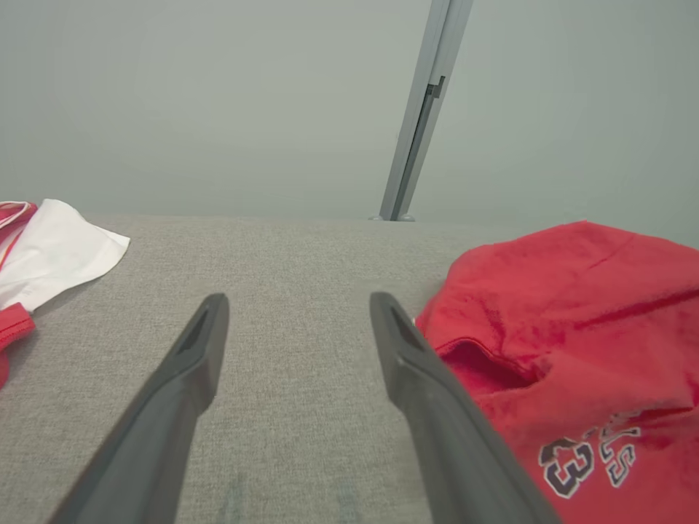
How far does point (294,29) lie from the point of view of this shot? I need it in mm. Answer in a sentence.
The distance from the camera to point (294,29) is 546 mm.
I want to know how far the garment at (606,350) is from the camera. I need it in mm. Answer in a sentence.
The range from the camera to the garment at (606,350) is 199 mm.
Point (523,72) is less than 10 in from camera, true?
no
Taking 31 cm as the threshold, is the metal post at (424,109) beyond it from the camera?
yes
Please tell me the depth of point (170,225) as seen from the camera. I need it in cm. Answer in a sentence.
Point (170,225) is at a depth of 34.7 cm.
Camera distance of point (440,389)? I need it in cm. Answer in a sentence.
From the lens, point (440,389) is about 7.3 cm away.
